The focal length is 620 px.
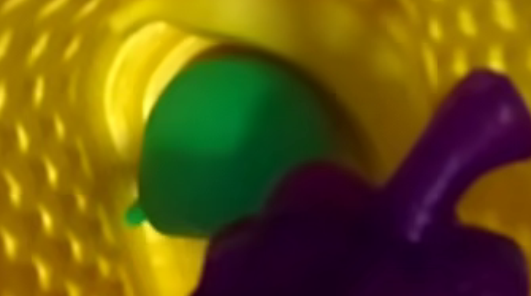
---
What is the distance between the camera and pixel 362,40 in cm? 20.8 centimetres
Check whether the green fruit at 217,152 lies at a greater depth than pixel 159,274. no
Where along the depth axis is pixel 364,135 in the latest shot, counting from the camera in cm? 21.2 centimetres
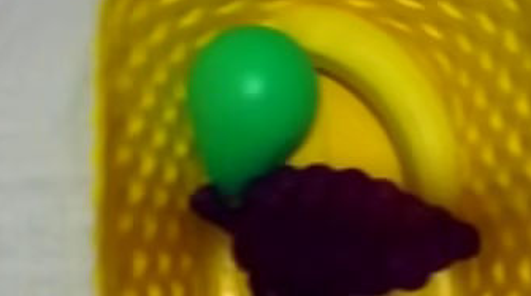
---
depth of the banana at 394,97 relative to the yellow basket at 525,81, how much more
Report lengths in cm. 4.8 centimetres
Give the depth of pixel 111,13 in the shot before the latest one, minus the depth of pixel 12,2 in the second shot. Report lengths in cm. -15.5 centimetres
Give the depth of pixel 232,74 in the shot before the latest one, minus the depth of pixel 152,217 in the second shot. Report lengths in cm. -4.9 centimetres
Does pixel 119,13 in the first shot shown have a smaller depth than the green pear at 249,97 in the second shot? yes
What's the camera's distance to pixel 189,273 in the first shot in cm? 23.7 centimetres
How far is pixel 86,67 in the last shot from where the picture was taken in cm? 34.3 centimetres
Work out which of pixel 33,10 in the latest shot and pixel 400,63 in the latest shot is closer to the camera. pixel 400,63 in the latest shot
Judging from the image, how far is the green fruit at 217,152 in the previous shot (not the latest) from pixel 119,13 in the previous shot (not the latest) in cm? 5.9 centimetres
